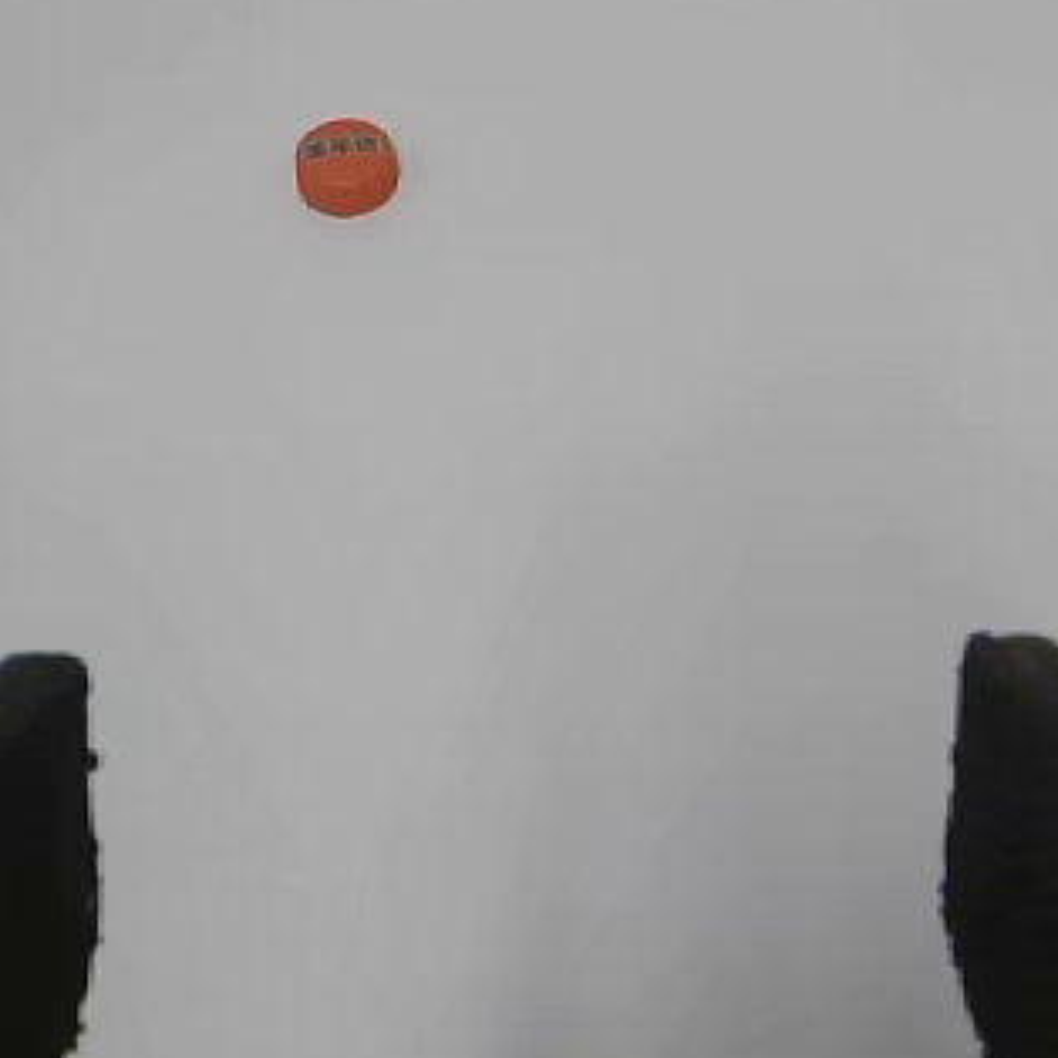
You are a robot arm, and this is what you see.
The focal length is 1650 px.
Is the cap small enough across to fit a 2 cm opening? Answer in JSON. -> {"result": false}
